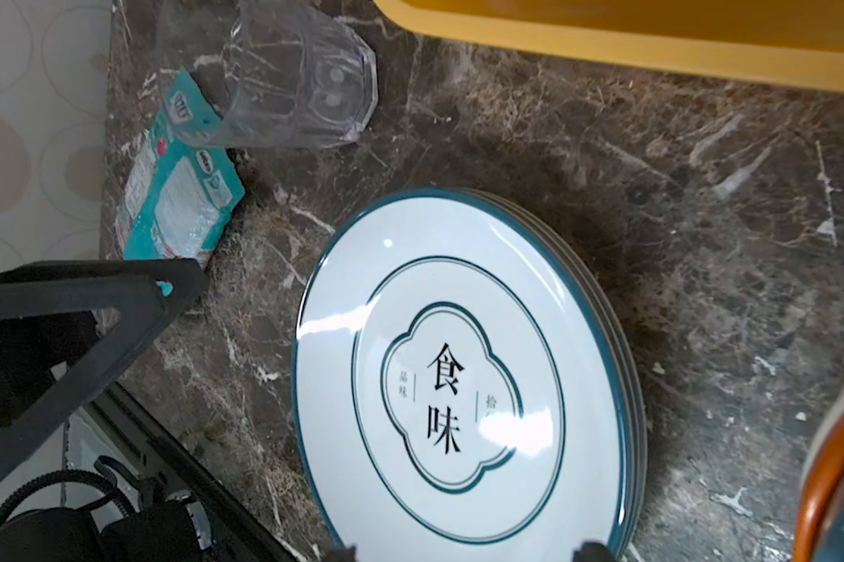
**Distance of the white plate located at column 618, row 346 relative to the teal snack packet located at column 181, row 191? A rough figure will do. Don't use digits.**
Three hundred forty-six millimetres.

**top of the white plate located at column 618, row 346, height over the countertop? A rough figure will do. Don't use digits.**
Thirty-two millimetres.

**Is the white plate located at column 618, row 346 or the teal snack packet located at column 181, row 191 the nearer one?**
The white plate.

